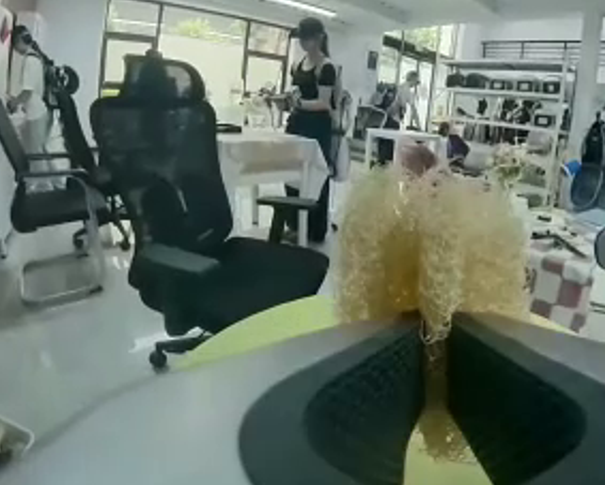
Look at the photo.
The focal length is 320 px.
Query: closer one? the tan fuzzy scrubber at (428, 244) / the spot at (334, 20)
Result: The tan fuzzy scrubber at (428, 244).
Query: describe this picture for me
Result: a gripper with dark jaws is in front of a curly, yellowish bundle in a bright room with office chairs, tables, shelves and a few people.
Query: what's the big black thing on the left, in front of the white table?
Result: an office chair
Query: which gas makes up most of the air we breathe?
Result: nitrogen
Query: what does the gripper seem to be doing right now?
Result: it seems to be holding up a pale, frizzy bundle between its two dark jaws.
